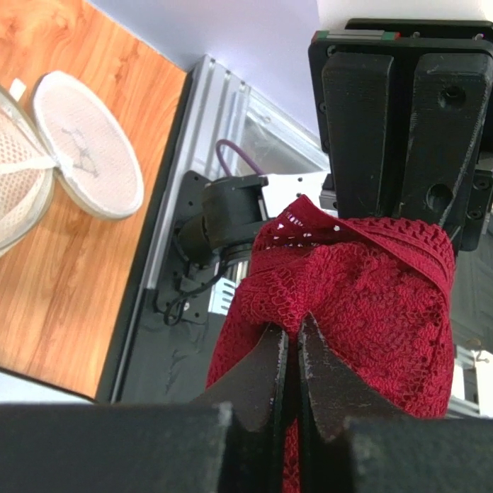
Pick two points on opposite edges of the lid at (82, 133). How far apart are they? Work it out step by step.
Actual size ≈ 15.9 cm
Endpoints: (55, 71), (121, 218)
Apparent size = √((121 - 55)² + (218 - 71)²) = 161 px
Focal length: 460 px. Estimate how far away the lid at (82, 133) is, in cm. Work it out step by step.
Distance = focal length · actual size / apparent size = 460 · 15.9 / 161 = 45.4 cm
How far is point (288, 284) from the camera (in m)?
0.130
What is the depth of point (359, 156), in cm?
15.8
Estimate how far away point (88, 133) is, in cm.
49.9
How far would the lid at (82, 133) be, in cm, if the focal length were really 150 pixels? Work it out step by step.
Distance = focal length · actual size / apparent size = 150 · 15.9 / 161 = 14.8 cm
